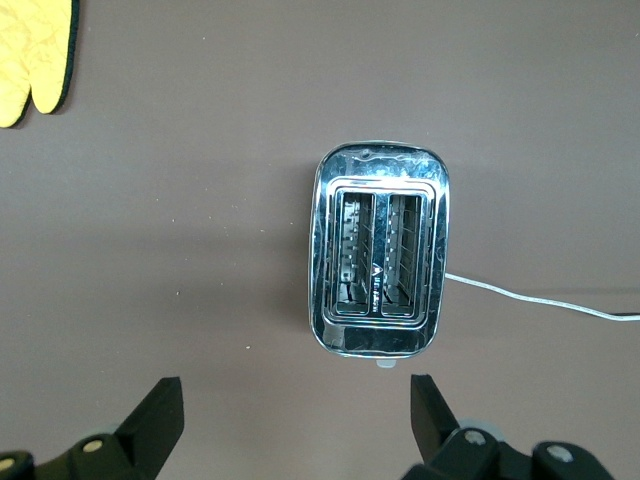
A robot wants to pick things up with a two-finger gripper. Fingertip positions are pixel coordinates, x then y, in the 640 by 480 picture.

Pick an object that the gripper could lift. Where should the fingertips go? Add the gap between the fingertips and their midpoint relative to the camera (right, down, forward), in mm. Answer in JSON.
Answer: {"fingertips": [[300, 239], [353, 241]], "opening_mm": 63, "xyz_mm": [5, -1, 465]}

